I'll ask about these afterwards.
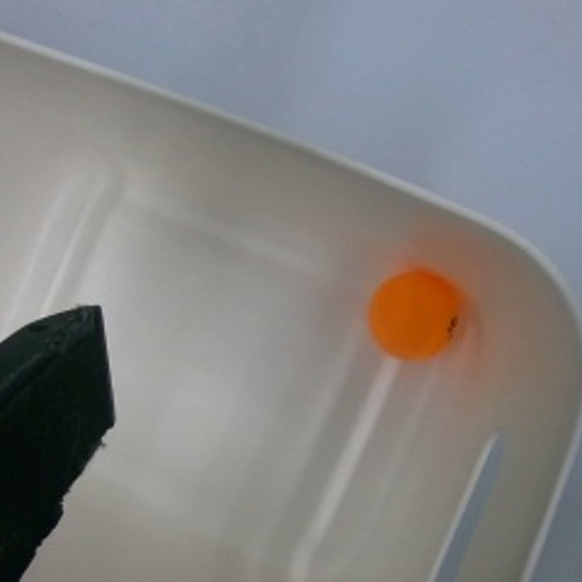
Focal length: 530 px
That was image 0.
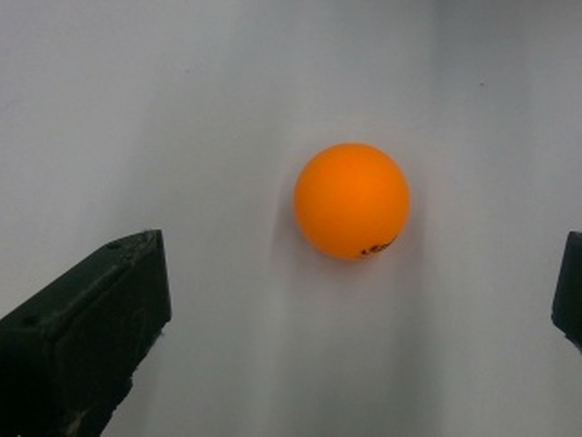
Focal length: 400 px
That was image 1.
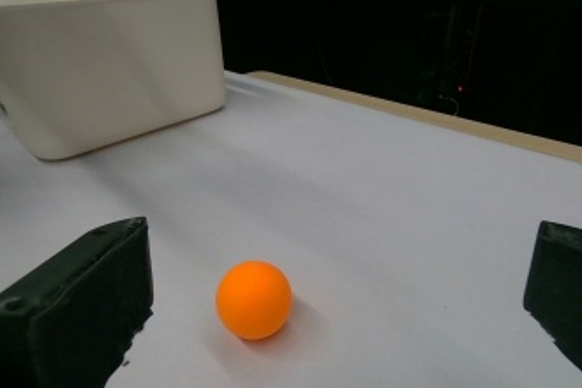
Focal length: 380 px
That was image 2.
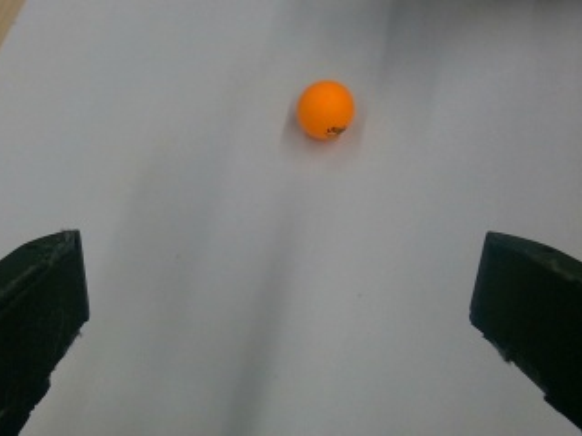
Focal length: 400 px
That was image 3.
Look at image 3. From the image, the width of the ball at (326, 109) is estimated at 4.1 cm.
